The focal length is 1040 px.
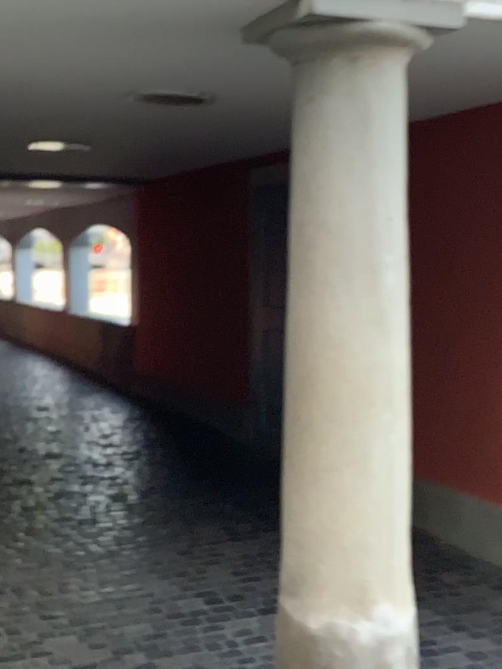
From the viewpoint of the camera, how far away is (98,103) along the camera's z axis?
183 inches

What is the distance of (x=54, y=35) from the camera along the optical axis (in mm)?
3302

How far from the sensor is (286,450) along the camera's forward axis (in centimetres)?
307

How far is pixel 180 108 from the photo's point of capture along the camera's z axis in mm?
4780

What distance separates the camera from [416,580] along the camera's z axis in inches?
188

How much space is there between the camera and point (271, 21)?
2911 millimetres

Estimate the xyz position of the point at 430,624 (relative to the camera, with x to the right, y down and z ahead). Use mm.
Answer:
(721, 1157, 4203)

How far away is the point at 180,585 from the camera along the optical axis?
4559 millimetres

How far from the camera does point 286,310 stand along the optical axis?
3.08 m

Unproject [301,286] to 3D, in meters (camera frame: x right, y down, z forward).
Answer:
(0.14, -0.14, 3.01)

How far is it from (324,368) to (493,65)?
61.8 inches

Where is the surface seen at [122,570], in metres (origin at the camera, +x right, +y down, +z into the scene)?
(-0.57, 1.05, 4.73)

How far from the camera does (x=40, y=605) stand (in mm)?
4304
